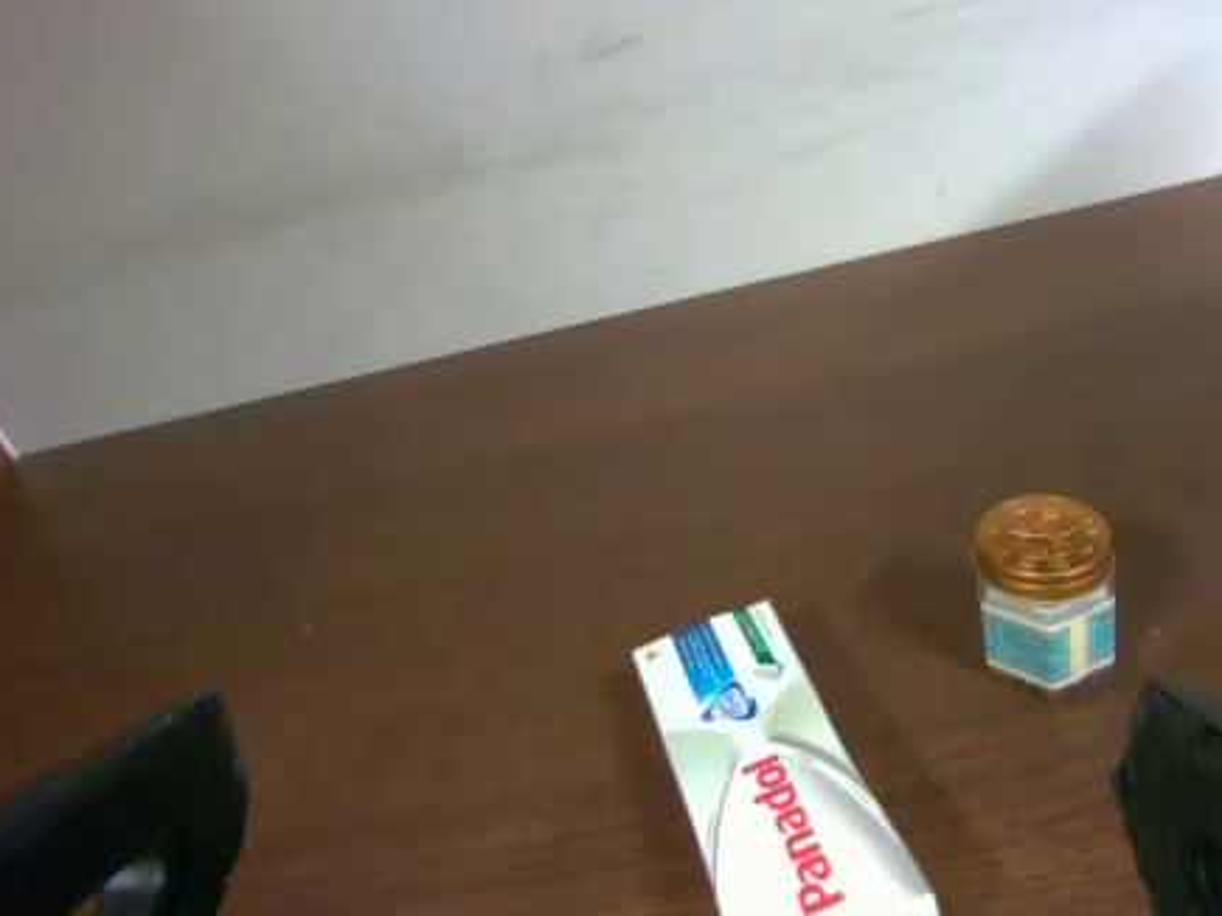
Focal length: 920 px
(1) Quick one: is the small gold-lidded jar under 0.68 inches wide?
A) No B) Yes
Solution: A
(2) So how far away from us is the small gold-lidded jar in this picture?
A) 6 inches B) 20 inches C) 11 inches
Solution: C
